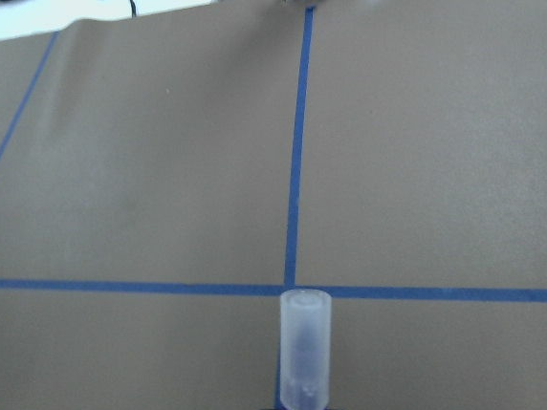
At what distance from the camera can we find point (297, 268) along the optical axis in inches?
15.78

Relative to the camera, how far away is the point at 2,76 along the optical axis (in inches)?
27.65

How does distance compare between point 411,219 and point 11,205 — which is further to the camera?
point 11,205

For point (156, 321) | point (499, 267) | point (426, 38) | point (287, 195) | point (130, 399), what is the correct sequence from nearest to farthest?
point (499, 267) < point (130, 399) < point (156, 321) < point (287, 195) < point (426, 38)

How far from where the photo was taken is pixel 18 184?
572 mm

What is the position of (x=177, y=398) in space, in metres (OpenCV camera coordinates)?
(-0.080, 0.160, 0.367)

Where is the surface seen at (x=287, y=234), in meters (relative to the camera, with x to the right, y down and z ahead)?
(0.013, 0.028, 0.422)

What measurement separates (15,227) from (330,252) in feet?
1.26

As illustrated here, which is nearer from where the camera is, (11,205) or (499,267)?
(499,267)

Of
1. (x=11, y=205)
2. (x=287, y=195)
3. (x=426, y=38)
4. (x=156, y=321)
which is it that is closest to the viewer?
(x=156, y=321)

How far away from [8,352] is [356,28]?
532 mm

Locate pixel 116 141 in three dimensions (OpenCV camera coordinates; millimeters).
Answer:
(-202, -81, 563)

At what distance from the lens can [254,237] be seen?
430 millimetres

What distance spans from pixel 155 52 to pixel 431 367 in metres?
0.55

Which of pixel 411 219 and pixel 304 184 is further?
pixel 304 184

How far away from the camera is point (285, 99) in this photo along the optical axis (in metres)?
0.52

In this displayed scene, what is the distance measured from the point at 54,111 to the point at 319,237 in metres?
0.45

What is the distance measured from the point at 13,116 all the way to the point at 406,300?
618 millimetres

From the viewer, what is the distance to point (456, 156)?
1.369 ft

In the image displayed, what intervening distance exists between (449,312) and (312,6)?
40.5 cm

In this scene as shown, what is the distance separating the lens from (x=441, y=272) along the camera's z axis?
0.36 meters

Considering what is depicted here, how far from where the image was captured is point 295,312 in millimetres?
157

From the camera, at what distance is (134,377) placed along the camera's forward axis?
1.270 ft
